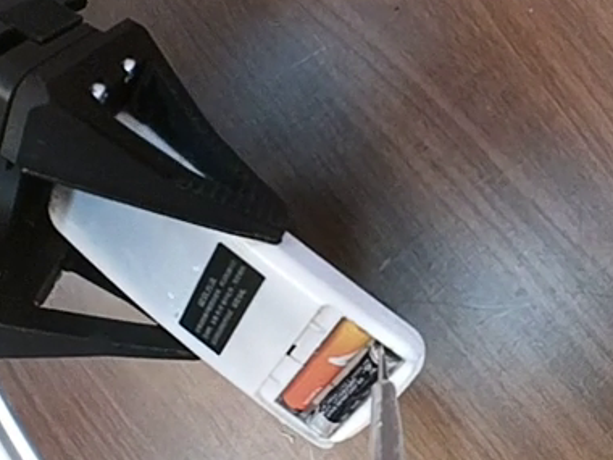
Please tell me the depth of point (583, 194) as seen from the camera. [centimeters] 19.7 centimeters.
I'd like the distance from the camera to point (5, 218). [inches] 5.4 inches.
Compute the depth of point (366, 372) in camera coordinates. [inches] 6.2 inches.
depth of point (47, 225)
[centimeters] 17.6 centimeters.
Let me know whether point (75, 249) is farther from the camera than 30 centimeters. Nope.
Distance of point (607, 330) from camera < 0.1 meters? Nope.
